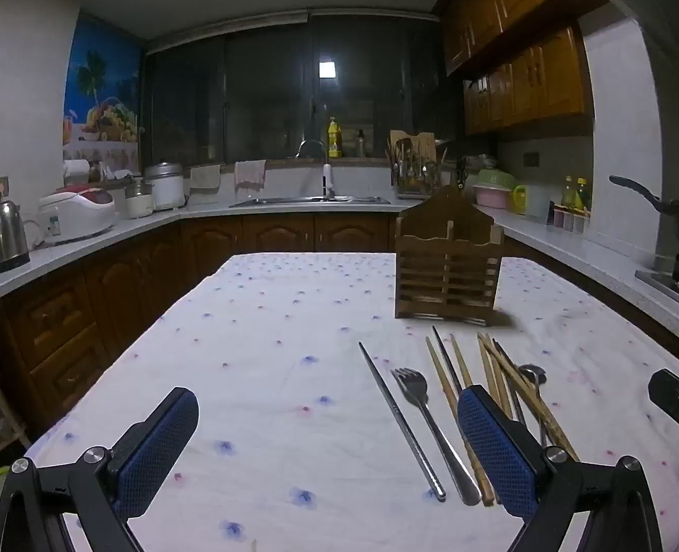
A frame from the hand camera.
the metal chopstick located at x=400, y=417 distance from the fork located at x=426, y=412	0.024 m
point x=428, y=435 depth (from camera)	0.225 m
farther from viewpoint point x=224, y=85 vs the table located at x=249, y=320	point x=224, y=85
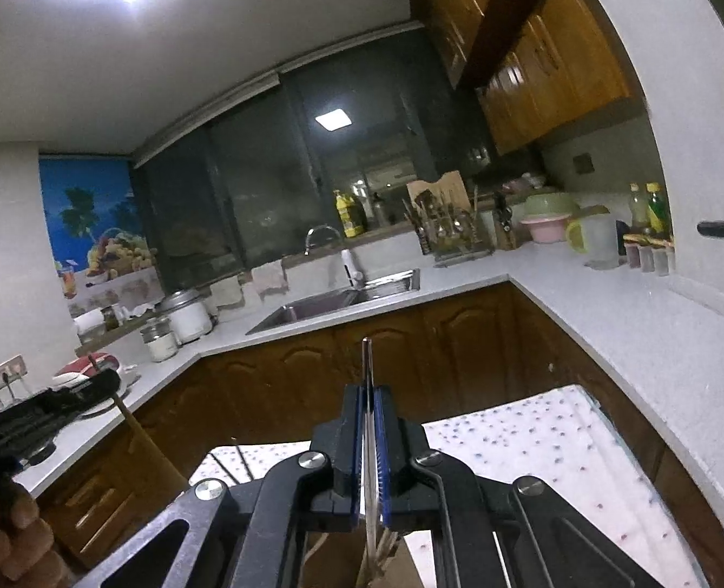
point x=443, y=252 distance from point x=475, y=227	0.196 m
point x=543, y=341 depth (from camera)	0.874 m
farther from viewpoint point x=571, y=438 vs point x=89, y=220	point x=89, y=220
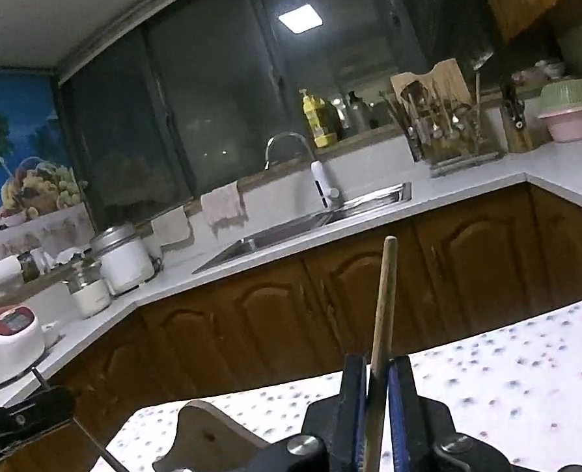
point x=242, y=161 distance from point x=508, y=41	1.370 m
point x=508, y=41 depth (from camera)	1.397 m
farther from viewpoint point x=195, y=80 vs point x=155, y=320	point x=195, y=80
